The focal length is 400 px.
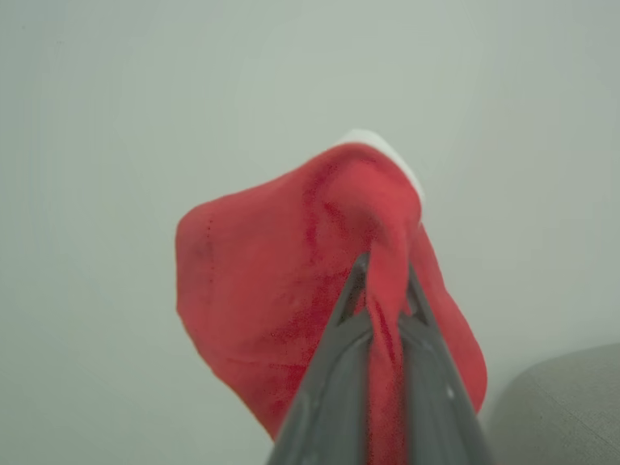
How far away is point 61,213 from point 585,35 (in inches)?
29.72

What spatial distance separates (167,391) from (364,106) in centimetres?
47.9

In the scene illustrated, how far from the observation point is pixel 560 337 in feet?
2.171

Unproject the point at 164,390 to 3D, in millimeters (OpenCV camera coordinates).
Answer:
(-200, 222, 578)

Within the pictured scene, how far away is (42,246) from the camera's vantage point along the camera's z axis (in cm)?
52.0

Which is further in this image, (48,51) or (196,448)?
(196,448)

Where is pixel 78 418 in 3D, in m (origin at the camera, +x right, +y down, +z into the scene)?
(-0.310, 0.252, 0.568)

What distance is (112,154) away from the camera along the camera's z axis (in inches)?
20.04

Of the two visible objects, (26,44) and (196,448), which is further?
(196,448)

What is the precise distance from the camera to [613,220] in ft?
2.051

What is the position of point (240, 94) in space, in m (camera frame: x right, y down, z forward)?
(-0.081, -0.168, 0.509)

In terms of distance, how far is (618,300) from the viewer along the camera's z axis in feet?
2.183

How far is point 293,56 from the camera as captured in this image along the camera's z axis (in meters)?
0.501

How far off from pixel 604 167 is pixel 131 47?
710mm

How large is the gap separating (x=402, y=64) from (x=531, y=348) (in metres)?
0.539

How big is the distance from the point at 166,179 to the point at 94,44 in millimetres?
161

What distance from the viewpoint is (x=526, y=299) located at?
63.5cm

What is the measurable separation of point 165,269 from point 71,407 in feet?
0.756

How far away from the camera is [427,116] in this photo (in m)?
0.541

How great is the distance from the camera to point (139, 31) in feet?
1.569
